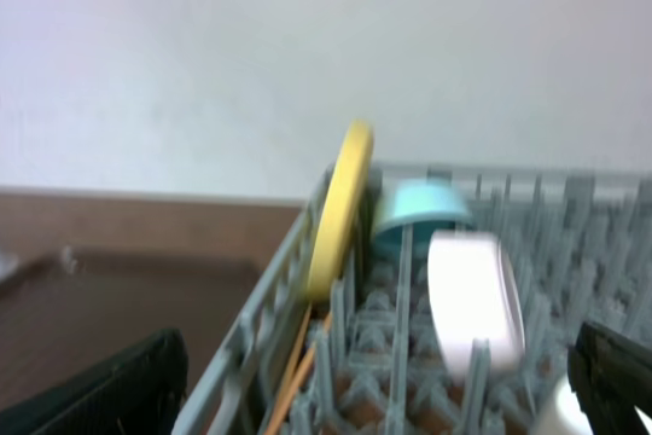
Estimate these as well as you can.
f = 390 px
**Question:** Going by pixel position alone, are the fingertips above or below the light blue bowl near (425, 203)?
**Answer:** Below

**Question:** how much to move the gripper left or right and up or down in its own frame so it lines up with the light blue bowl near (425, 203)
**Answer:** 0.051 meters right, 0.079 meters down

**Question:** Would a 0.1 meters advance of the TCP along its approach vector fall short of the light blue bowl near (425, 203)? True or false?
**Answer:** True

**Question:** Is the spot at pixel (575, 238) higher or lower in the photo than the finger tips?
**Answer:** Higher

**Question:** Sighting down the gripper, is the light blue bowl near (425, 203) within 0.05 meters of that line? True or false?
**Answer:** False

